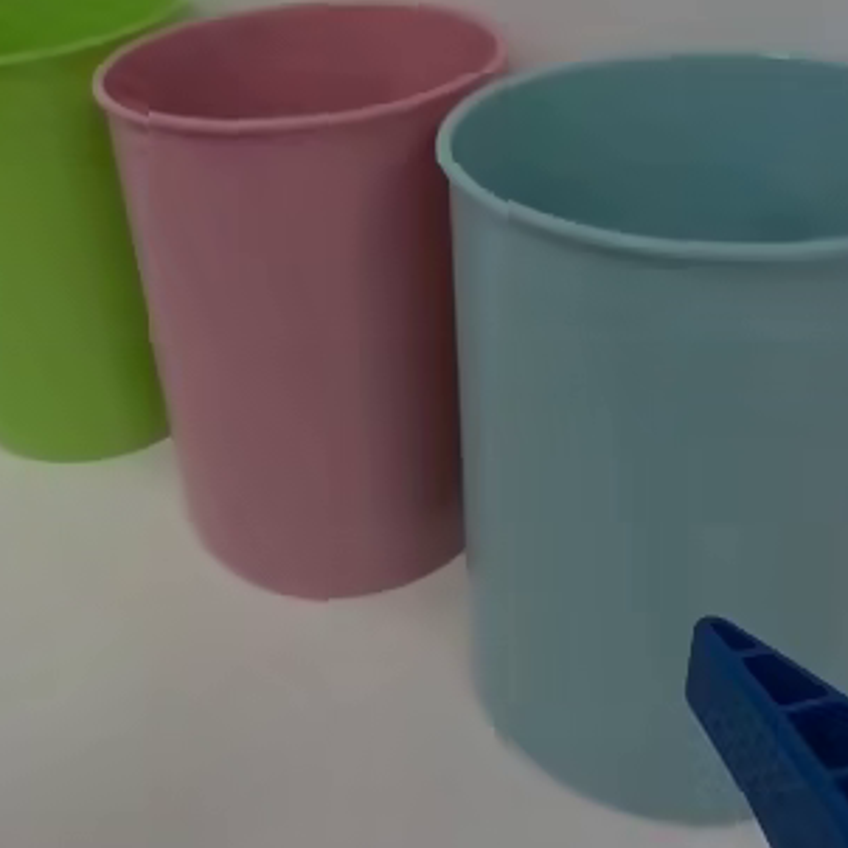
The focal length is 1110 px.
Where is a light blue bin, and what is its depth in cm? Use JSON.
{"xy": [675, 346], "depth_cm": 27.9}
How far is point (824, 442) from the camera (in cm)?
29.0
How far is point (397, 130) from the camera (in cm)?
37.6
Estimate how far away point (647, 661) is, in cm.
34.3
